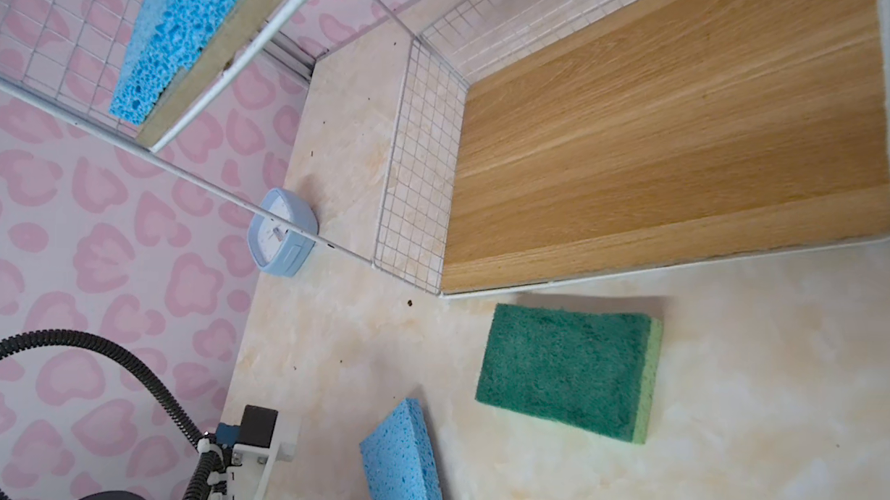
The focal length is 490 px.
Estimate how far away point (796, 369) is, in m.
0.244
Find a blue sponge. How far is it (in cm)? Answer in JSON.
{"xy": [400, 467], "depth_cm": 39.2}
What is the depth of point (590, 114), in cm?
35.4
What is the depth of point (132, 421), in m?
0.682
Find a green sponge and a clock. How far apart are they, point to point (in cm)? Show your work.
Green sponge: pixel (569, 367), depth ≈ 30.6 cm
Clock: pixel (279, 250), depth ≈ 59.4 cm
Offset across the image ≈ 29.9 cm
Depth offset = 59.4 - 30.6 = 28.8 cm
Distance = sqrt(offset across the image^2 + depth offset^2) = sqrt(29.9^2 + 28.8^2) = 41.5 cm
